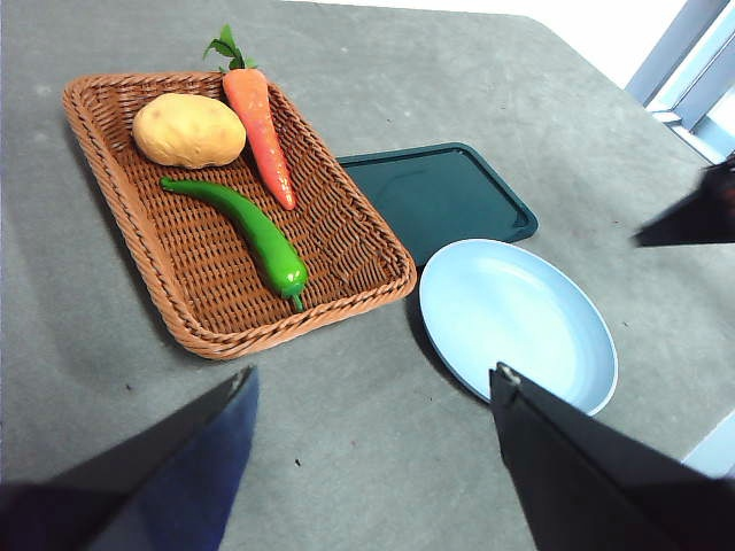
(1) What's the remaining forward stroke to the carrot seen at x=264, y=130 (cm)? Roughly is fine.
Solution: I'd say 38 cm.
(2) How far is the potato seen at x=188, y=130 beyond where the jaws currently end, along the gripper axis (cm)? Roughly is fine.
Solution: 34 cm ahead.
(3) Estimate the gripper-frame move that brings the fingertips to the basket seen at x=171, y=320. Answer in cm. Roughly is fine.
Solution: In the end effector's own frame, reaching the basket seen at x=171, y=320 takes a move of 13 cm to the left, 7 cm down and 18 cm forward.
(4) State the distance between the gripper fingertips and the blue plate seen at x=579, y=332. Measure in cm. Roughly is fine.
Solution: I estimate 44 cm.
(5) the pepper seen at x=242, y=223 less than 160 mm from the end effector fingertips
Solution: no
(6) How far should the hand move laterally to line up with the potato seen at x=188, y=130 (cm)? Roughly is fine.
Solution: For the potato seen at x=188, y=130: 16 cm to the left.
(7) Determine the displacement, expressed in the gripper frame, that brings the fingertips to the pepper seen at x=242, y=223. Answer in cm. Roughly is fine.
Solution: The TCP reaches the pepper seen at x=242, y=223 after a tool-frame translation of 11 cm to the left, 4 cm down and 30 cm forward.
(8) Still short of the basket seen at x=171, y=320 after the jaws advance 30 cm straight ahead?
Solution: no
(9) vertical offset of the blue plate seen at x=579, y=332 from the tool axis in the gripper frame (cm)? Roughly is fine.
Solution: The gripper's vertical error to the blue plate seen at x=579, y=332, expressed in its own frame, is 16 cm down.
